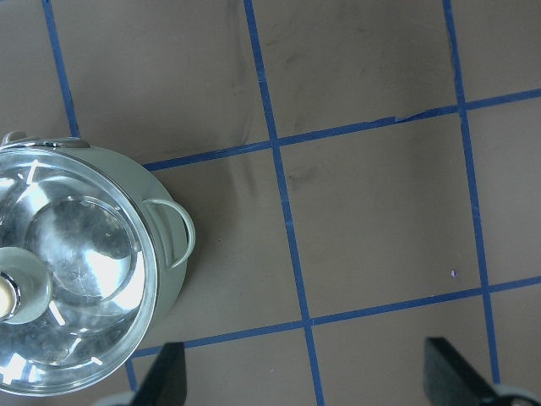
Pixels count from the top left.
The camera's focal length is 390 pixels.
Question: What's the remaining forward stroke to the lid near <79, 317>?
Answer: 0.239 metres

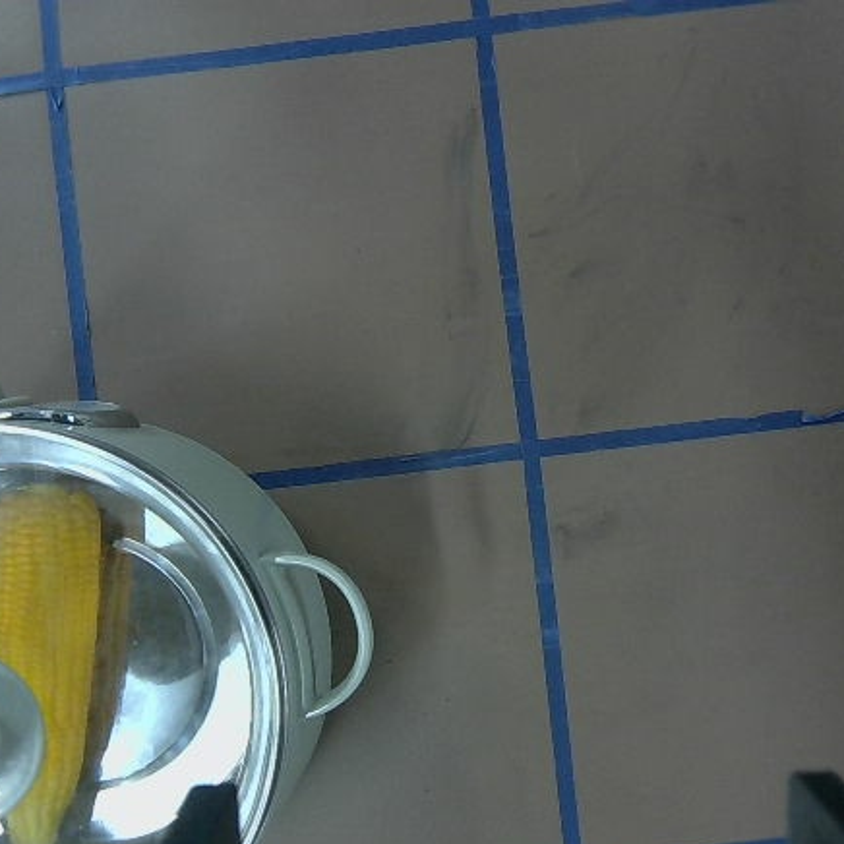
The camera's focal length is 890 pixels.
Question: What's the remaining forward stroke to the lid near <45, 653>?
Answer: 0.250 metres

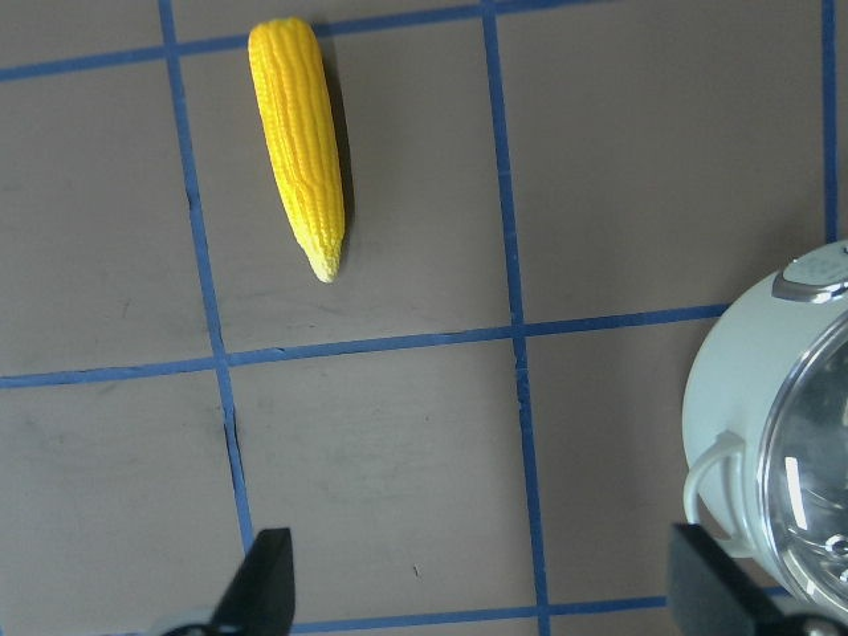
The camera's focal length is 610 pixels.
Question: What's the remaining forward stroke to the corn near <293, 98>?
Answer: 0.263 metres

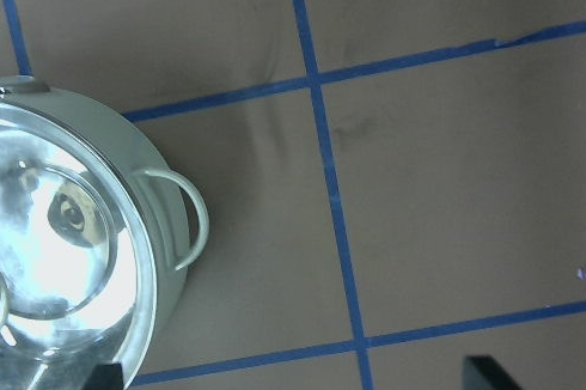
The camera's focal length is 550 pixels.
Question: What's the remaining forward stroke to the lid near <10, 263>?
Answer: 0.268 metres

